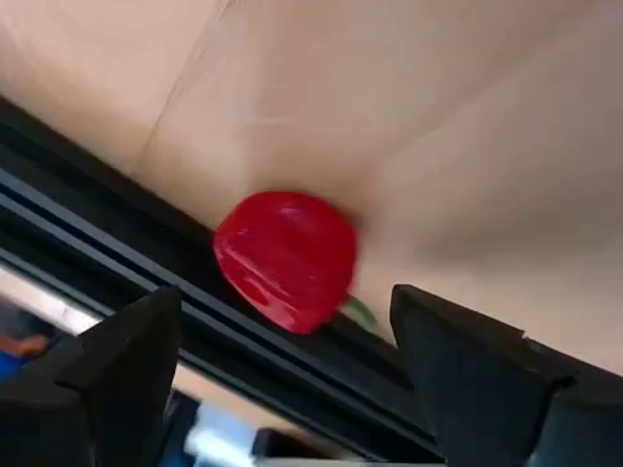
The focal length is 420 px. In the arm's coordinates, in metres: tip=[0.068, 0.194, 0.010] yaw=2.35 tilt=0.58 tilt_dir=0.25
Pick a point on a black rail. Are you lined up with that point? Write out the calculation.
Black rail: pixel (92, 299)
Where the gripper would land: (294, 298)
Offset right in the image ≈ -0.075 m
Offset up in the image ≈ -0.037 m
Image right, in the arm's axes = (cos(yaw), sin(yaw)) = (cos(2.35), sin(2.35)) = (-0.703, 0.711)
Image up, in the arm's axes = (-sin(yaw), cos(yaw)) = (-0.711, -0.703)
Move = offset right × image right + offset up × image up = -0.075 × (-0.703, 0.711) + (-0.037) × (-0.711, -0.703) = (0.079, -0.027) m
Goal = tip + move = (0.068, 0.194) + (0.079, -0.027) = (0.147, 0.167) m
Length of the move = √(0.079² + (-0.027)²) = 0.083 m
Lined up (within 0.02 m)? 0.083 ≥ 0.02, so no
